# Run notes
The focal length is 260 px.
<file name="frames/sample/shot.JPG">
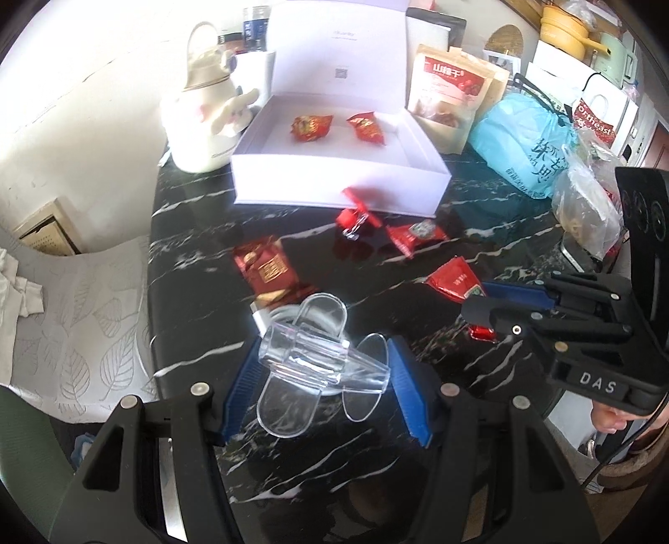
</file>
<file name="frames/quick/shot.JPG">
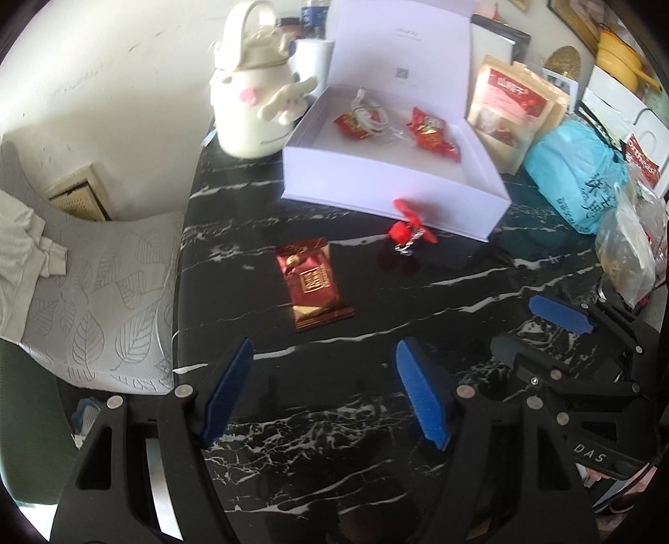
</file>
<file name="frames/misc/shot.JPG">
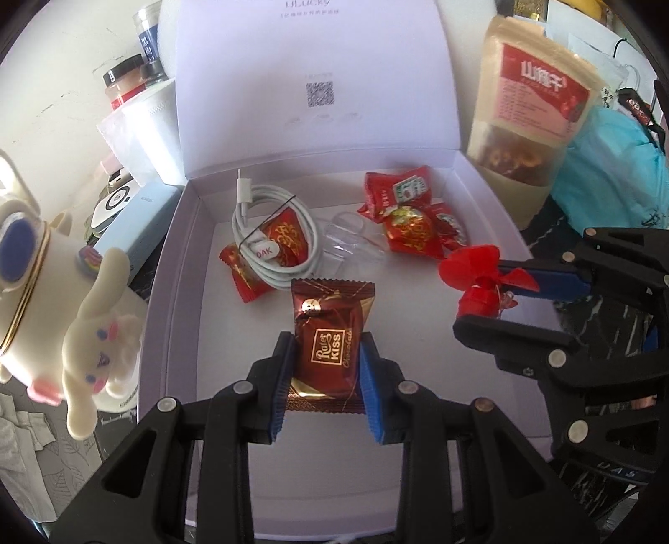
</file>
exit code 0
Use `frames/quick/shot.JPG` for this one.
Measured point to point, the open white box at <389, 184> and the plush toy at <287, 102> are 0.133 m apart.
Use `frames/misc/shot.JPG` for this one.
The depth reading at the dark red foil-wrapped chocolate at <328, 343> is 0.114 m.
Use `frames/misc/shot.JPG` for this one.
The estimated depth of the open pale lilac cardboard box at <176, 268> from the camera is 0.144 m.
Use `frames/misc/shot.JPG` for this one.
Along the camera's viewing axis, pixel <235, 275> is 0.163 m out.
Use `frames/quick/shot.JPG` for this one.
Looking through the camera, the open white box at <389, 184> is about 0.211 m away.
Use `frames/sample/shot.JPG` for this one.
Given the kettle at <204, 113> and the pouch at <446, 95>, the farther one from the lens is the pouch.
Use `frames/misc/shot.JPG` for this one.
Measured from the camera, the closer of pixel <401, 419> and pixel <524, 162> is pixel <401, 419>.
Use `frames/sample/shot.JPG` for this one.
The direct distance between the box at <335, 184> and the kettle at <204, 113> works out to 0.161 m.
